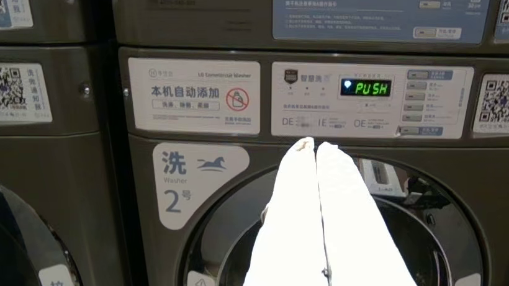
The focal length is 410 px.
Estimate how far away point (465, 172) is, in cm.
63.3
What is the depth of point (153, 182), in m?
0.649
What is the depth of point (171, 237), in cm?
68.8
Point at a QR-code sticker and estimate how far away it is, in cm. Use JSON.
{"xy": [11, 82], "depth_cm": 59.2}
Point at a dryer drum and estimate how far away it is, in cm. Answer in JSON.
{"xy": [427, 223], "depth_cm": 67.4}
